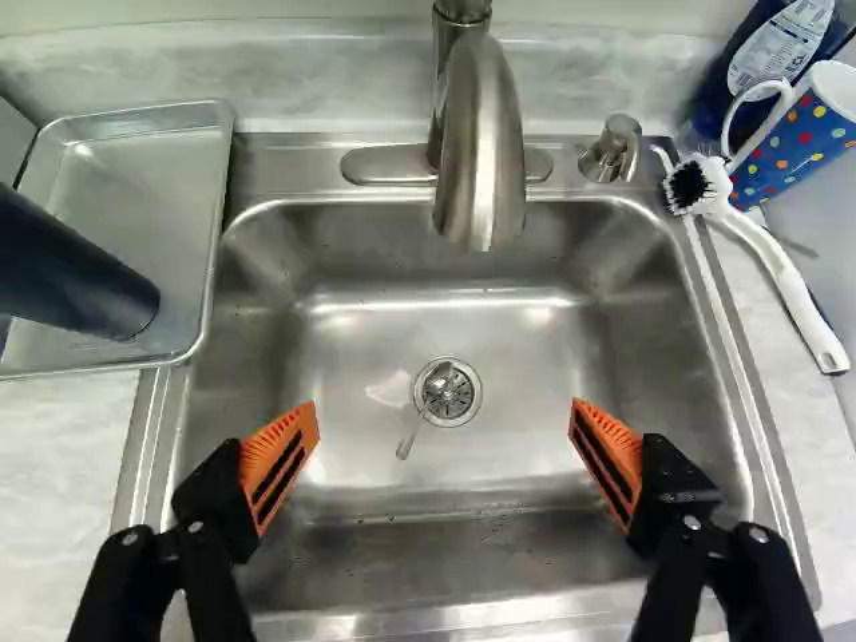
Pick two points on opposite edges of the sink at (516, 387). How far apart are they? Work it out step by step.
Physical span ≈ 62.4 cm
Edges: (141, 387), (759, 387)
Span in pixels = 759 - 141 = 618 px
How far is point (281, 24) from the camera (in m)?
0.327
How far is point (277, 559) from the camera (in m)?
0.328
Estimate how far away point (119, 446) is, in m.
0.285
